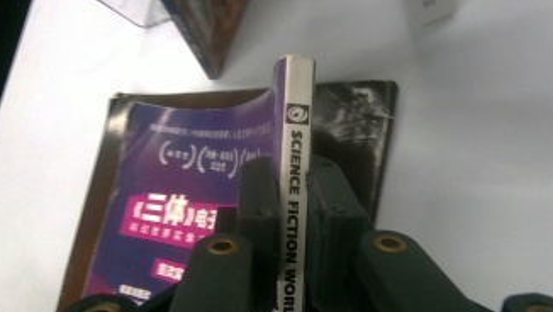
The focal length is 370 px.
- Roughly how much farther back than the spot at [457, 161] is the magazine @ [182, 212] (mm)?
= 53
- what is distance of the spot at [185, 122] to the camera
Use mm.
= 209
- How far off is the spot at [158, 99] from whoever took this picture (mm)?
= 251
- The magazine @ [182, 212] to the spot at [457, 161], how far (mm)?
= 130
